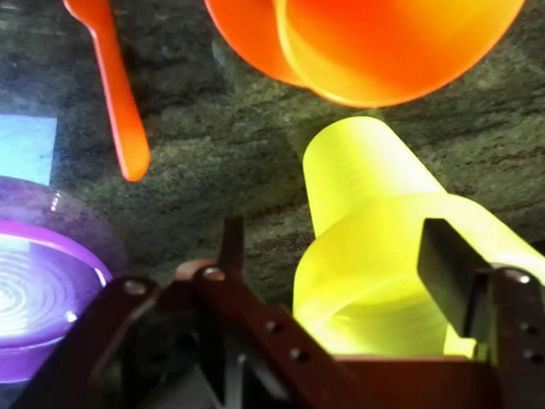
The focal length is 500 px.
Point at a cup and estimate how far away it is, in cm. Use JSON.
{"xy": [362, 22], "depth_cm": 19.9}
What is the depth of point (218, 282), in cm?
11.8
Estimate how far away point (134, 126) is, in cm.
26.0
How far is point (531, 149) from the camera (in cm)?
33.8
